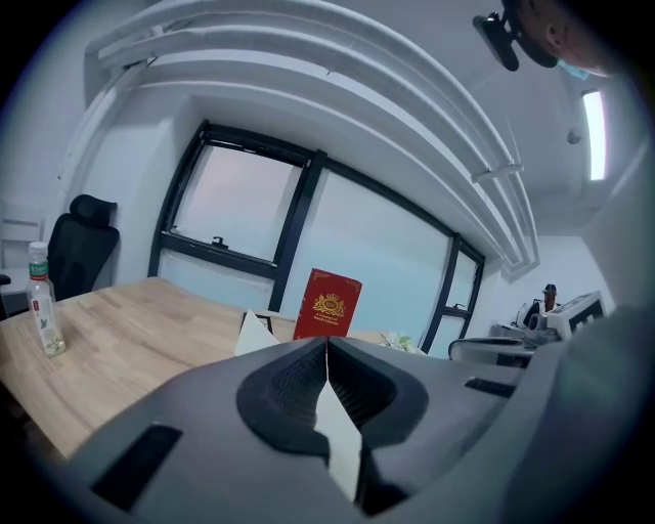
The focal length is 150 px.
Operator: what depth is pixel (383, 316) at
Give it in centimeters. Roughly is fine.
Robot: Approximately 130 centimetres
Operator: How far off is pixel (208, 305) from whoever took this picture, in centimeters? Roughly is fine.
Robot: Approximately 53 centimetres
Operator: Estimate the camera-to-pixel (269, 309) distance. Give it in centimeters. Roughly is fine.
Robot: Approximately 95 centimetres
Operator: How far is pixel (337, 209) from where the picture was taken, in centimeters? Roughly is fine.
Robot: Approximately 112 centimetres
